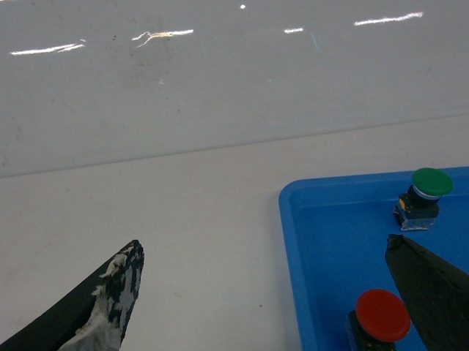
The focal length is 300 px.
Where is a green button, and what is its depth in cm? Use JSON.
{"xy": [432, 182], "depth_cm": 29.9}
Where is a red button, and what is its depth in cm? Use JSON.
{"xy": [383, 316], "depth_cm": 21.6}
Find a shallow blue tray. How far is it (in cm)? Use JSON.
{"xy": [338, 219], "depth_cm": 36.6}
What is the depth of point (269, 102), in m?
0.478
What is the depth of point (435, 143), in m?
0.460
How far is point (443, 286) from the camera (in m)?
0.076
